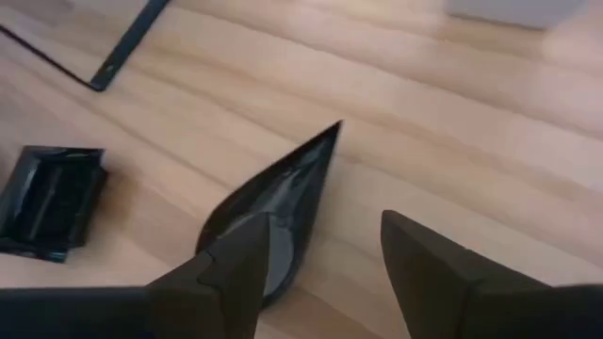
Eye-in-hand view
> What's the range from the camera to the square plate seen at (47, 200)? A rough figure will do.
18 cm
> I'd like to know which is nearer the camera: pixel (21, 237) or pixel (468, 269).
pixel (468, 269)
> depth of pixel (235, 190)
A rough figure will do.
15 cm
